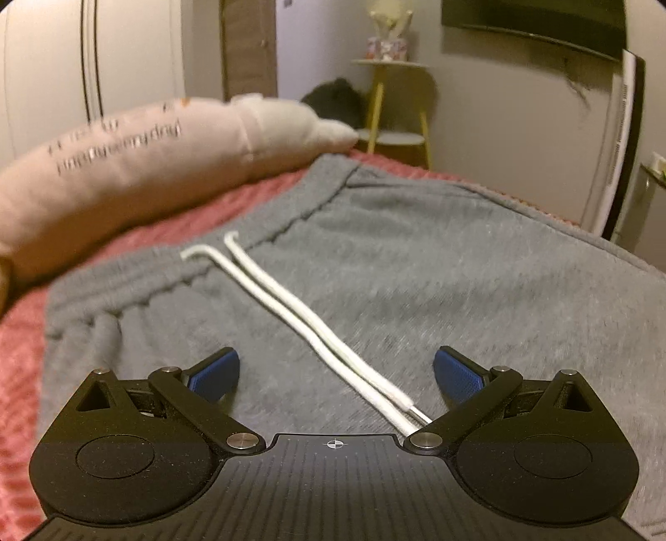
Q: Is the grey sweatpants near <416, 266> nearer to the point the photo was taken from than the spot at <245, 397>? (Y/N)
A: N
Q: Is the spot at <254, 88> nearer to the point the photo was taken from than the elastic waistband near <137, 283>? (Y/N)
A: N
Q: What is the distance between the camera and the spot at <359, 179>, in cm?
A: 29.2
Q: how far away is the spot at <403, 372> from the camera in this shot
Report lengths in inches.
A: 5.6
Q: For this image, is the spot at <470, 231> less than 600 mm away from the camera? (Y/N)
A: Y
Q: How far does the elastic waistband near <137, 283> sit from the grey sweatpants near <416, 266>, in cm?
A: 18.6
